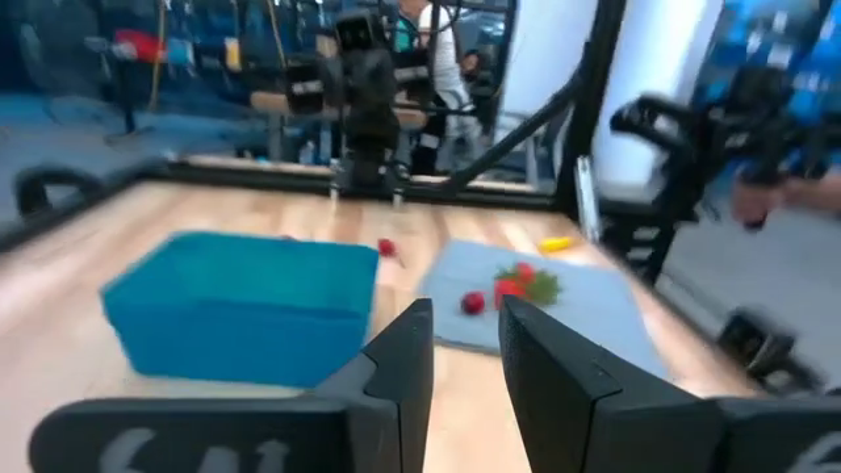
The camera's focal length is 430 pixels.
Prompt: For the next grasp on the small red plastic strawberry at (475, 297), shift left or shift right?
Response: right

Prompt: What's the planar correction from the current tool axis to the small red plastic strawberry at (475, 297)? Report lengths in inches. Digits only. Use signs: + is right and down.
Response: (1.6, 5.8)

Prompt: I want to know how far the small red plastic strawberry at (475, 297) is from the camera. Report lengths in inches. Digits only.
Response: 17.0

